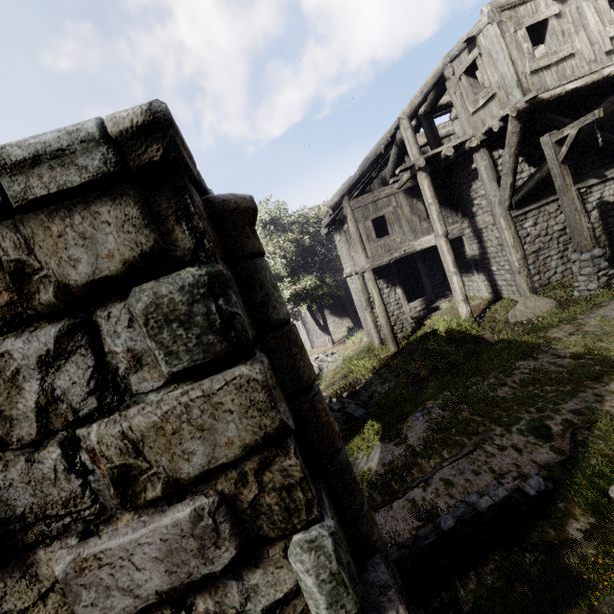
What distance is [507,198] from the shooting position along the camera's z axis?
10.8 meters

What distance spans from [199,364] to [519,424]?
600 centimetres

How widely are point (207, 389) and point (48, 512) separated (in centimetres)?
120

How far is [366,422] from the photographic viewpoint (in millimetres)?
9281

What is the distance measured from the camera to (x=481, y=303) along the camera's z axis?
44.8 ft

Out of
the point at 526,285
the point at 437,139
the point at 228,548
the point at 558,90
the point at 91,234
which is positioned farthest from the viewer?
the point at 437,139

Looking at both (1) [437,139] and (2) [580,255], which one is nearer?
(2) [580,255]

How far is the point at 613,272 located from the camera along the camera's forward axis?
28.8 ft

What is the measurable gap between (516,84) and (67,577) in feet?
42.5

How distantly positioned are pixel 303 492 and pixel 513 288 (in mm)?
12823

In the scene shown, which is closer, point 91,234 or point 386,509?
point 91,234

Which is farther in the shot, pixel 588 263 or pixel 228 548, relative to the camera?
pixel 588 263

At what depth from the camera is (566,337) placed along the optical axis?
7.19 m

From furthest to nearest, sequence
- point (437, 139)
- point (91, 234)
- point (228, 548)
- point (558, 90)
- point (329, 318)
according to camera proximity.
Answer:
point (329, 318) > point (437, 139) > point (558, 90) > point (228, 548) > point (91, 234)

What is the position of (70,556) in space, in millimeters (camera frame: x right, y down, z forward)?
(-1414, 1495, 1836)

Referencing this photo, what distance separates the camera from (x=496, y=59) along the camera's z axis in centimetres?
898

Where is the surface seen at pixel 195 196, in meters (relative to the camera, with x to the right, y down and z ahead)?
(-0.75, -0.74, 2.05)

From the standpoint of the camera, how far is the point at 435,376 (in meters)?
9.55

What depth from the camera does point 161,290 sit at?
1817 mm

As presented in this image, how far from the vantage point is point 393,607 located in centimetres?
227

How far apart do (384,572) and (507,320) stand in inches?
387

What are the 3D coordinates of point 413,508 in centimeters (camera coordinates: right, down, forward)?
(175, 334, 508)

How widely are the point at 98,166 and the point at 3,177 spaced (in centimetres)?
49
